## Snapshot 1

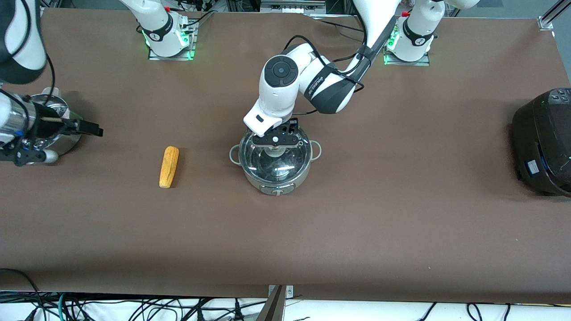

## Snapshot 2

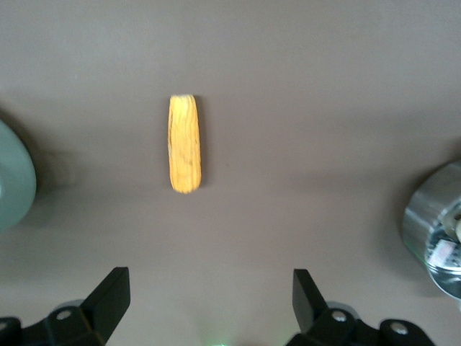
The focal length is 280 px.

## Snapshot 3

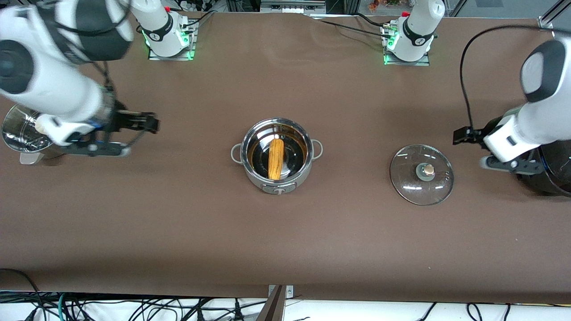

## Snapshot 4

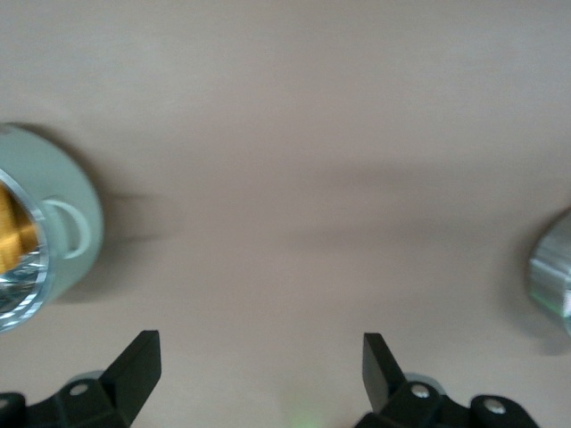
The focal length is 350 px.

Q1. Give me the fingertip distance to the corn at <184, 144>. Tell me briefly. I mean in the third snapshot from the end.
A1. Estimated at 0.299m.

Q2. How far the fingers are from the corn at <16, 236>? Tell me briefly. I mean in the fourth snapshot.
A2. roughly 0.433m

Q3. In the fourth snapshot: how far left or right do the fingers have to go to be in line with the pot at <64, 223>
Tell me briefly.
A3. Roughly 0.248m left.

